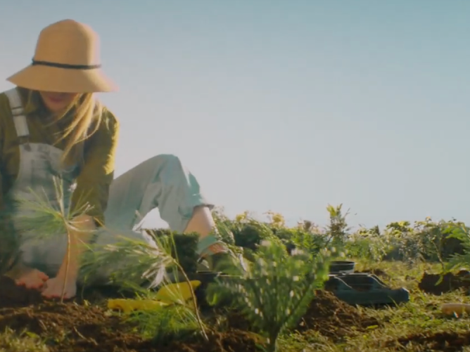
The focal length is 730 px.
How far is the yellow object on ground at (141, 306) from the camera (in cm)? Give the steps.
Edge pixels: (107, 304), (168, 304)
Real span ≈ 31.7 cm
Apparent span = 168 - 107 = 61 px
Distance from the camera = focal length · real span / apparent span = 730 · 31.7 / 61 = 379.4 cm
